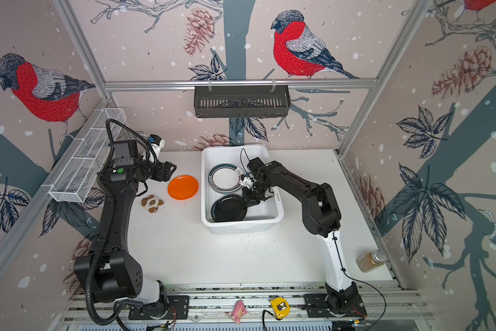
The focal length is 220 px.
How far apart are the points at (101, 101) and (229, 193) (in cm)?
70.4
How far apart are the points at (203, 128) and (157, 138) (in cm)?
49.5
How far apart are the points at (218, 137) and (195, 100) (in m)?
0.356
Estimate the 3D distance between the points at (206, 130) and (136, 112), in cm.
36.4
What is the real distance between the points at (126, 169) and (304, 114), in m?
0.898
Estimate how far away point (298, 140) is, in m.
1.225
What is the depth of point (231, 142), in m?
1.237
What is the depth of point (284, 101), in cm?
94.8
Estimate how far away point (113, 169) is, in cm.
55.8
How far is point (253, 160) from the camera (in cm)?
87.3
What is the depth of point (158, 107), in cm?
107.1
